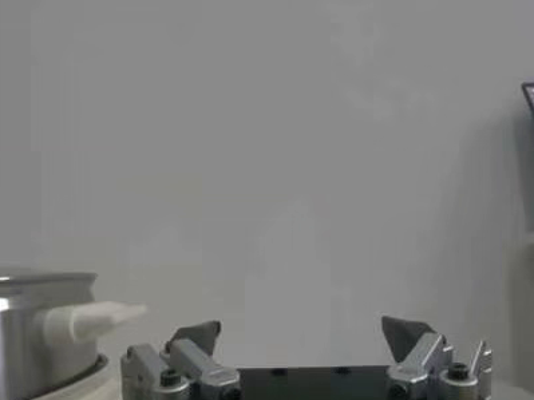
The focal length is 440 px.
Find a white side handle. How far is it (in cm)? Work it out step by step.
Pixel: (78, 324)
Opposite edges: (92, 303), (97, 338)
Span in the image = √((97 - 92)² + (338 - 303)²) = 35 px
Real span ≈ 2.3 cm
Distance from the camera = focal length × real span / span in the image = 440 × 2.3 / 35 = 28.9 cm
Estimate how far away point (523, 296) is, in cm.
67.9
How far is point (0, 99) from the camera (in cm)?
63.6
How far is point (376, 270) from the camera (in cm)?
66.4
